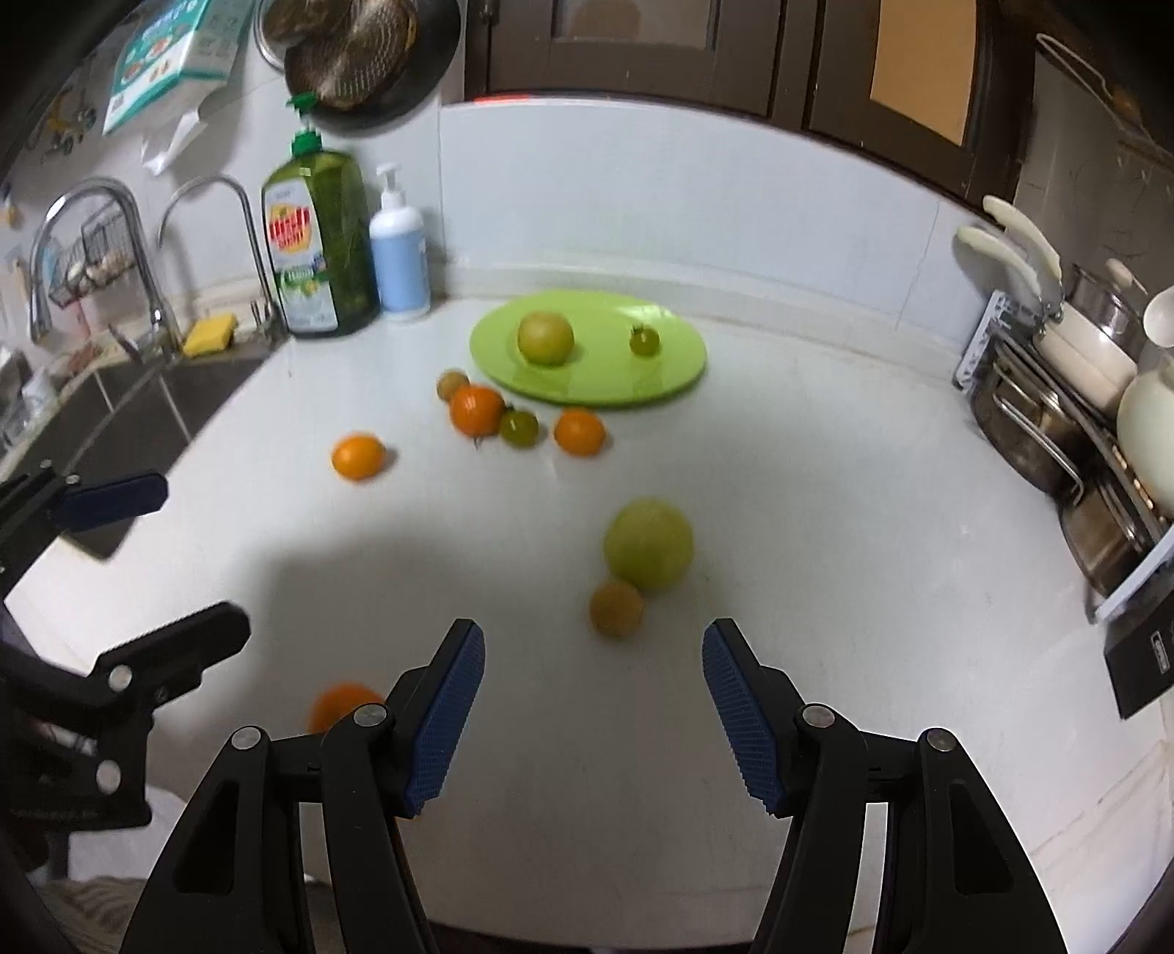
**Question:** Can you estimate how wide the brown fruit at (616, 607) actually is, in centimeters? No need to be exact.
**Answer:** 3 centimeters

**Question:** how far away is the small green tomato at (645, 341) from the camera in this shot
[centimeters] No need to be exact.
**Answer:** 40 centimeters

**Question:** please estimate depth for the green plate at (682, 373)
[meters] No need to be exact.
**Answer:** 0.38 meters

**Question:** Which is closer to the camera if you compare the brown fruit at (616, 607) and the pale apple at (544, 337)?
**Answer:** The brown fruit

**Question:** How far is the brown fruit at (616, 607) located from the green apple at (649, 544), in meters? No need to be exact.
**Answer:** 0.04 meters

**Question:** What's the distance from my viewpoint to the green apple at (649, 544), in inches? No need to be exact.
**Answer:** 9 inches

